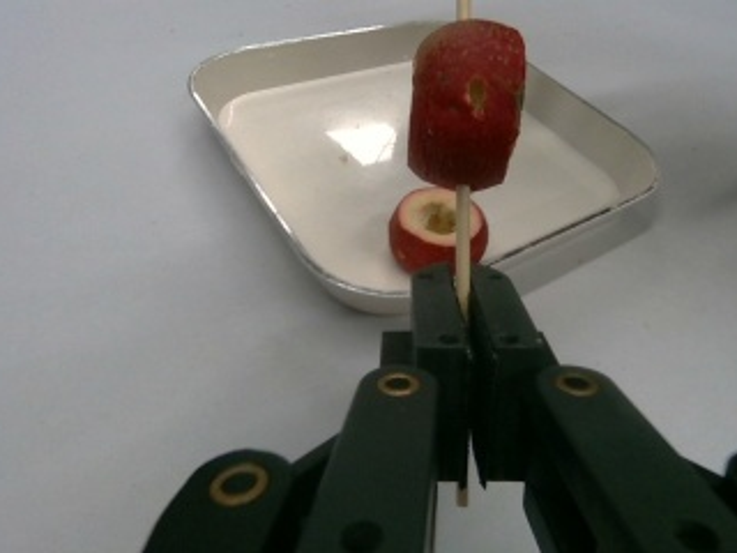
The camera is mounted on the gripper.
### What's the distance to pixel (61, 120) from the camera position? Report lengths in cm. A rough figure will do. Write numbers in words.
twenty-one centimetres

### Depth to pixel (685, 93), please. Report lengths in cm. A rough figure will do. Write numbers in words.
twenty-seven centimetres

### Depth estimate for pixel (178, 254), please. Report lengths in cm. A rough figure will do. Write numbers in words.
seventeen centimetres

